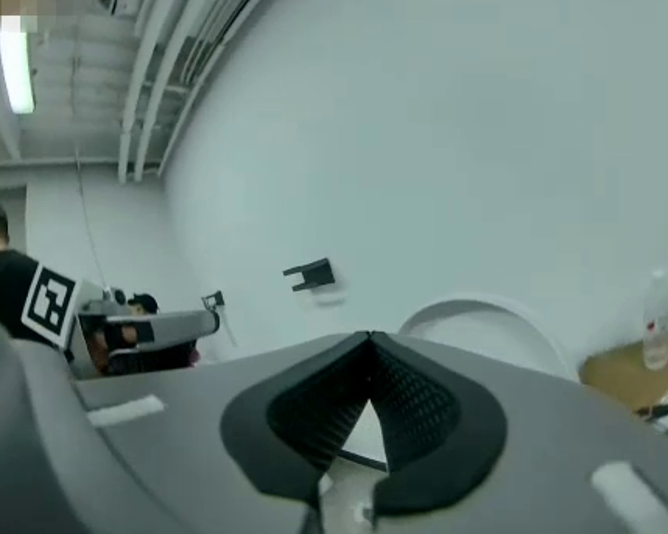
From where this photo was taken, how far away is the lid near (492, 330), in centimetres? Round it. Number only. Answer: 33
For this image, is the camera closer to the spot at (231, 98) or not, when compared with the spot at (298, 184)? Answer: no
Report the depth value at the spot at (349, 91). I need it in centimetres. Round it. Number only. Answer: 62
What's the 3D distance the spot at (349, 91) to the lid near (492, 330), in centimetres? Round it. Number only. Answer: 77
